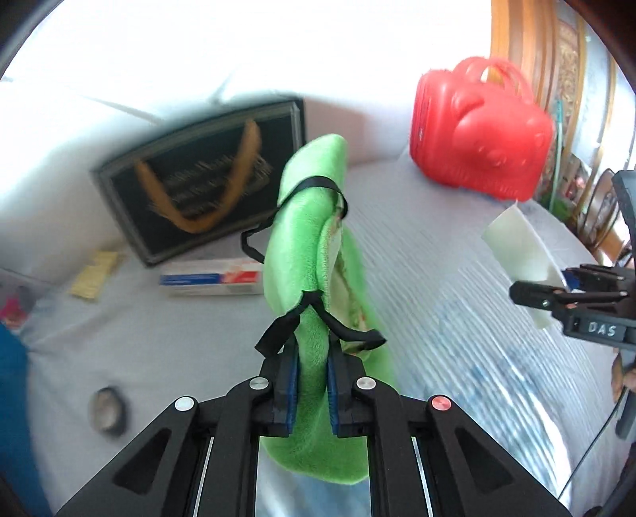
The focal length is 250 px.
**Question:** Seen from the camera, which is farther off, the spot at (x=311, y=254) or the spot at (x=427, y=344)?
A: the spot at (x=311, y=254)
B: the spot at (x=427, y=344)
**Answer:** B

**Question:** How far away does the spot at (x=348, y=91) sit from the point where this was shot?
A: 14.9 inches
B: 40.1 inches
C: 24.5 inches
**Answer:** A

**Question:** Seen from the camera, which is farther off, the spot at (x=291, y=259) or the spot at (x=252, y=216)?
A: the spot at (x=252, y=216)
B: the spot at (x=291, y=259)
**Answer:** A

**Question:** At what distance from the camera does the spot at (x=316, y=174) appear?
A: 32.7 inches
B: 17.6 inches
C: 9.5 inches
D: 5.1 inches
**Answer:** D

**Question:** need distance the spot at (x=291, y=259) to the spot at (x=316, y=174)
A: 4.7 inches
B: 2.3 inches
**Answer:** B

**Question:** distance the spot at (x=427, y=344) and the spot at (x=348, y=91)
A: 160.8 inches
B: 17.9 inches
C: 37.2 inches
D: 77.4 inches
**Answer:** B

**Question:** What's the 3D distance the spot at (x=453, y=306) to the spot at (x=311, y=254)?
A: 9.2 inches
B: 3.0 inches
C: 5.3 inches
D: 16.1 inches
**Answer:** A

**Question:** Please verify whether the lens is less than 5 inches from the spot at (x=453, y=306).
A: No
B: Yes
**Answer:** A

